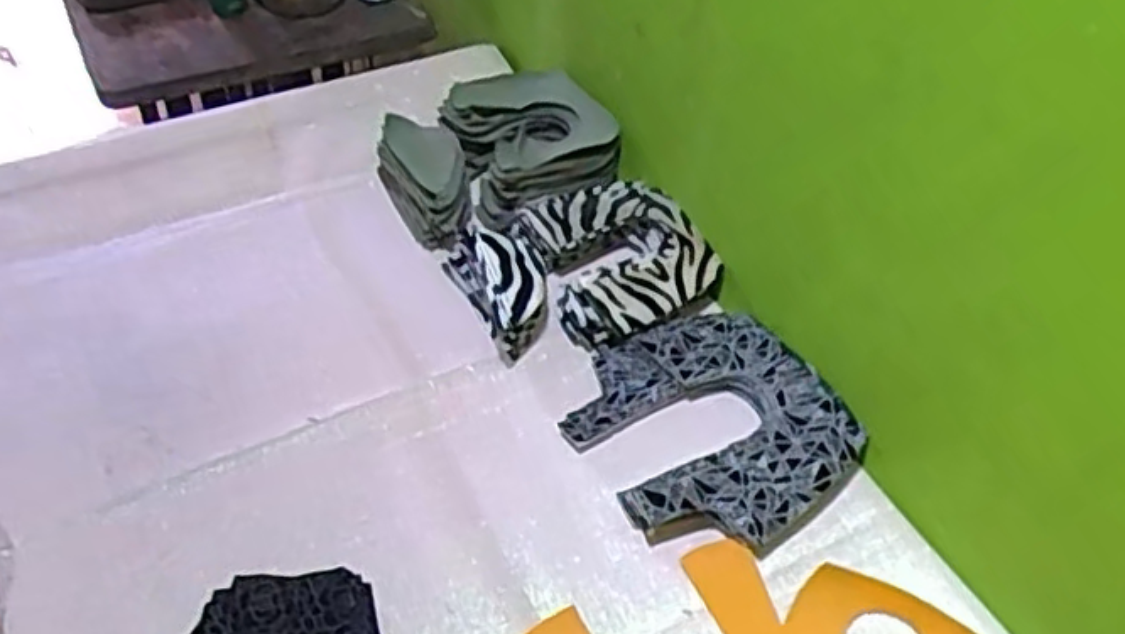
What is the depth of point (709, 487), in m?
0.740
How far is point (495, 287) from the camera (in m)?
0.825
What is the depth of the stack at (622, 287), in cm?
86.6
